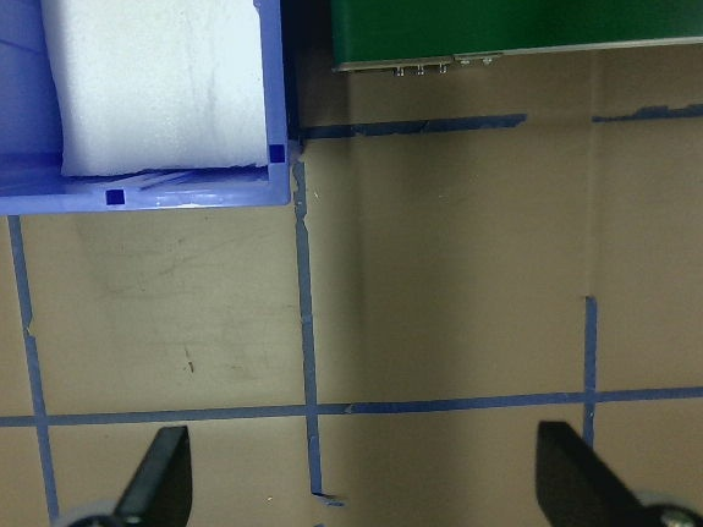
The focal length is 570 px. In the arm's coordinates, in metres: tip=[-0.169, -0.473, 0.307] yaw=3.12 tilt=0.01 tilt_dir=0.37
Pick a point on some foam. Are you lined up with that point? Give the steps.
Foam: pixel (153, 22)
Spot straight below the gripper: (337, 259)
Gap right in the image ≈ -0.132 m
Gap up in the image ≈ 0.185 m
Image right, in the arm's axes = (cos(yaw), sin(yaw)) = (cos(3.12), sin(3.12)) = (-1.000, 0.022)
Image up, in the arm's axes = (-sin(yaw), cos(yaw)) = (-0.022, -1.000)
Move = gap right · image right + gap up · image up = -0.132 · (-1.000, 0.022) + 0.185 · (-0.022, -1.000) = (0.128, -0.188) m
Goal = tip + move = (-0.169, -0.473) + (0.128, -0.188) = (-0.041, -0.661) m
Distance to move = √(0.128² + (-0.188)²) = 0.227 m
Lined up (within 0.02 m)? 0.227 ≥ 0.02, so no
